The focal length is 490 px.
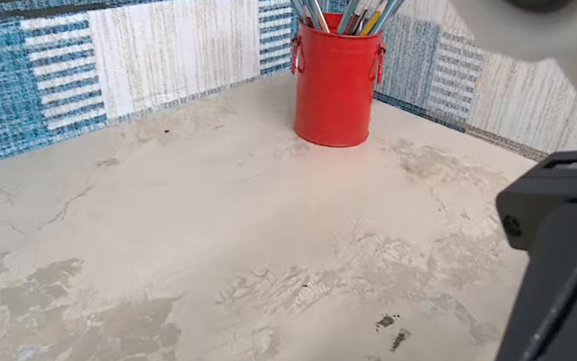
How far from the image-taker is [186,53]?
0.688m

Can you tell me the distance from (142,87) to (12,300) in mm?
353

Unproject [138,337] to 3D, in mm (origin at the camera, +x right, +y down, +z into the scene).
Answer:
(-99, 99, 323)

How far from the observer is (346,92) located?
1.823 ft

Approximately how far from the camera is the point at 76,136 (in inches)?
23.70

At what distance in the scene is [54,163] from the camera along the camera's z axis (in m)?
0.514

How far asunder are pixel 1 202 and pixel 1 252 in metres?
0.071

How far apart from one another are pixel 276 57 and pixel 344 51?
11.58 inches

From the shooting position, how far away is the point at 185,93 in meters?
0.706

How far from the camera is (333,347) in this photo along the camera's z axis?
1.056 ft

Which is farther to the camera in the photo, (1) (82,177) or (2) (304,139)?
(2) (304,139)

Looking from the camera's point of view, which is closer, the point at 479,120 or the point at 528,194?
the point at 528,194

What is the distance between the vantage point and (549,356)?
0.309 ft

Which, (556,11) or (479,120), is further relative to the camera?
(479,120)

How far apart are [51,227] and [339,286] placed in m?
0.241

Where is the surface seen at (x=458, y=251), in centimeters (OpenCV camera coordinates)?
(15.2, 6.0, 42.3)

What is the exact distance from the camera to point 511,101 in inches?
25.90

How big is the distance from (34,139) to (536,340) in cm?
57.7

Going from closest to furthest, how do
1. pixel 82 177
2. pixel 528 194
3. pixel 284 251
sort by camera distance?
1. pixel 528 194
2. pixel 284 251
3. pixel 82 177

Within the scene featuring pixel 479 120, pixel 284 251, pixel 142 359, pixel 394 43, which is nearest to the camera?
pixel 142 359

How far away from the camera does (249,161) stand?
21.37 inches

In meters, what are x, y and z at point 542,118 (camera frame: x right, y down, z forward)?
(0.333, -0.074, 0.635)

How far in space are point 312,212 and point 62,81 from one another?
312 millimetres
